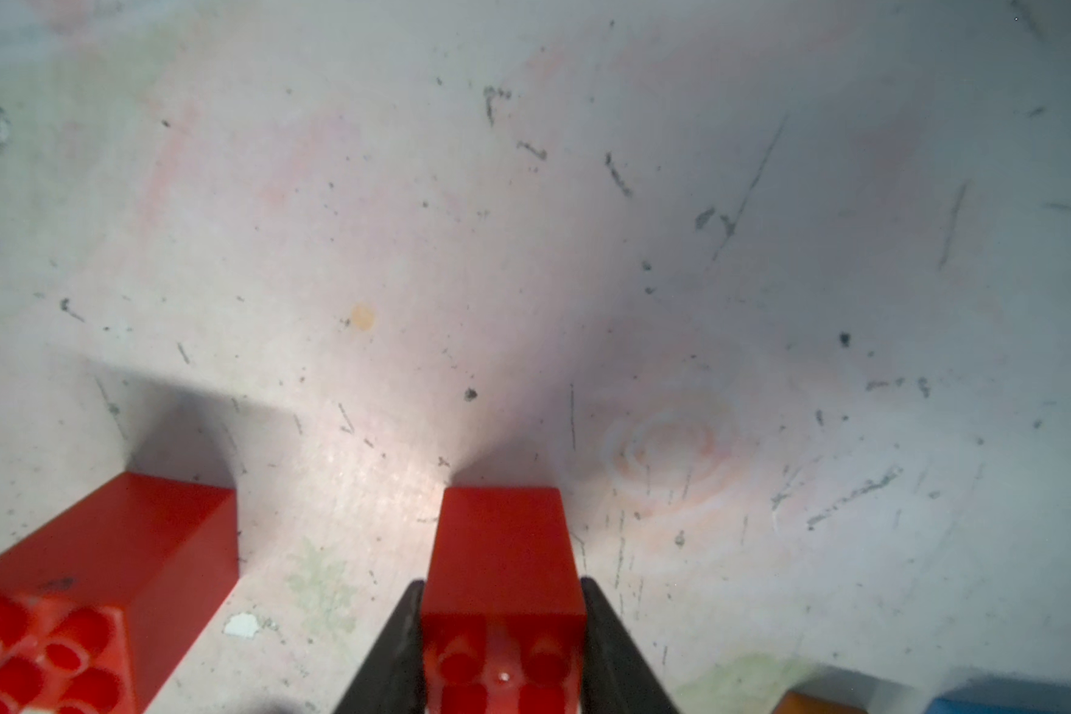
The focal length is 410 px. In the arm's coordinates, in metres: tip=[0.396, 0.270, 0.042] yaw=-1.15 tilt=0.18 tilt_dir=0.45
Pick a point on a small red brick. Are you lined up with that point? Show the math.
Small red brick: pixel (503, 554)
Spot straight below the gripper: (495, 595)
Error right in the picture ≈ 0.002 m
Error up in the picture ≈ 0.011 m
Picture right, in the arm's axes = (cos(yaw), sin(yaw)) = (cos(-1.15), sin(-1.15)) = (0.408, -0.913)
Picture up, in the arm's axes = (-sin(yaw), cos(yaw)) = (0.913, 0.408)
Move = error right * picture right + error up * picture up = 0.002 * (0.408, -0.913) + 0.011 * (0.913, 0.408) = (0.011, 0.003) m
New position = tip + move = (0.396, 0.270) + (0.011, 0.003) = (0.407, 0.273) m
Length of the move = sqrt(0.011^2 + 0.003^2) = 0.011 m
Lined up (within 0.02 m)? 0.011 < 0.02, so yes
